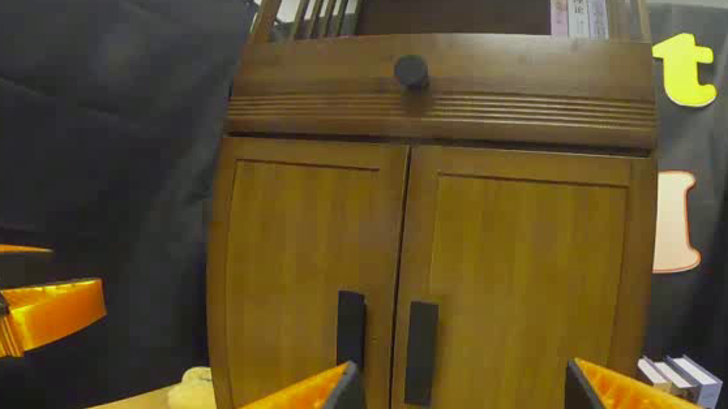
[request] Pick the farther one: point column 487, row 210 or point column 270, row 154. Tell me briefly.
[reply] Looks like point column 270, row 154.
[request] Work out how far point column 394, row 117 is from the camera's viewpoint. No need to be exact. Tell me briefly.
[reply] Maybe 48 cm.
[request] Report the point-to-point distance between point column 487, row 210 and point column 270, row 154. No need to be exact. Tell me briefly.
[reply] Straight line: 29 cm.
[request] How far off is point column 512, row 296 from whoever took this picture? No need to be exact. Tell me briefly.
[reply] I'd estimate 42 cm.
[request] Need depth of point column 415, row 314 from the camera. No need to be exact. Tell me briefly.
[reply] The depth is 45 cm.
[request] How distant is point column 394, row 117 from point column 415, row 111? No need to be exact. Tell me briefly.
[reply] Approximately 3 cm.
